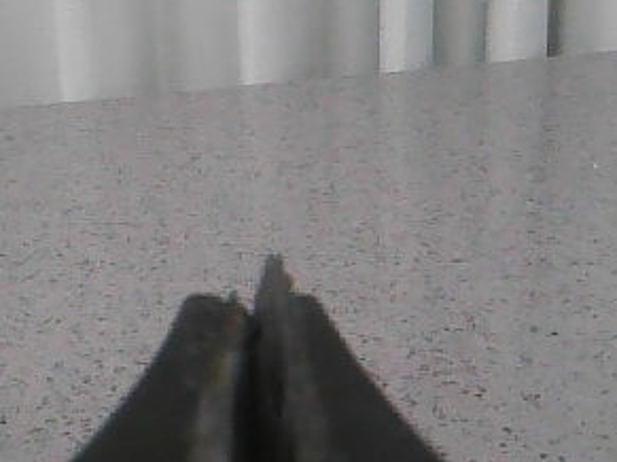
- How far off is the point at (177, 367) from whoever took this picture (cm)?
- 10.1 cm
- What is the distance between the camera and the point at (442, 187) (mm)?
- 603 mm
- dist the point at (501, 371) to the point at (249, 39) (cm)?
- 39.9 cm
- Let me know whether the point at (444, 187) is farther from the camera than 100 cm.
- No
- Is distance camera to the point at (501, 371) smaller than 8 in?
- No
